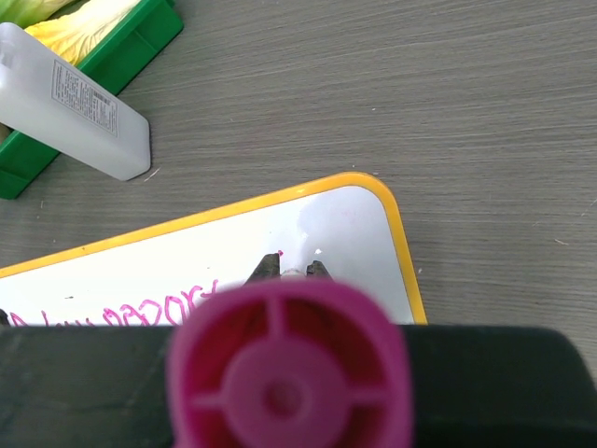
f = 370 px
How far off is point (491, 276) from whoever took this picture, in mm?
Roughly 256 millimetres.
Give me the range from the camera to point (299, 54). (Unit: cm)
Roughly 38.0 centimetres.
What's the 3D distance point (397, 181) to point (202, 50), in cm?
Roughly 29.9 centimetres.
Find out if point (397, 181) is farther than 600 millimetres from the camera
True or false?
False.
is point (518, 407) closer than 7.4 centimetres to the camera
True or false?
True.
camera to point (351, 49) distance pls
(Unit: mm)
Roughly 358 millimetres.
